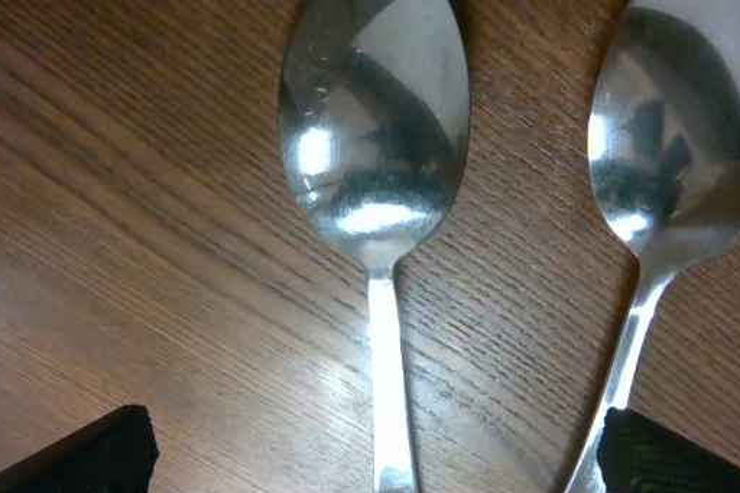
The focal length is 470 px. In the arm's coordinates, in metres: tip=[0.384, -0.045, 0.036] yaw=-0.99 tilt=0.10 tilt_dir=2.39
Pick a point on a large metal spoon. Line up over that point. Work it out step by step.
Large metal spoon: at (701, 122)
Where the gripper would land: (388, 310)
Error right in the picture: about 0.066 m
Error up in the picture: about 0.056 m
Picture right, in the arm's axes = (cos(yaw), sin(yaw)) = (cos(-0.99), sin(-0.99)) = (0.549, -0.836)
Picture up, in the arm's axes = (-sin(yaw), cos(yaw)) = (0.836, 0.549)
Move = error right * picture right + error up * picture up = 0.066 * (0.549, -0.836) + 0.056 * (0.836, 0.549) = (0.083, -0.024) m
Target = tip + move = (0.384, -0.045) + (0.083, -0.024) = (0.467, -0.069) m
Length of the move = sqrt(0.083^2 + (-0.024)^2) = 0.086 m
Lined up already (within 0.02 m)? 0.086 >= 0.02, so no
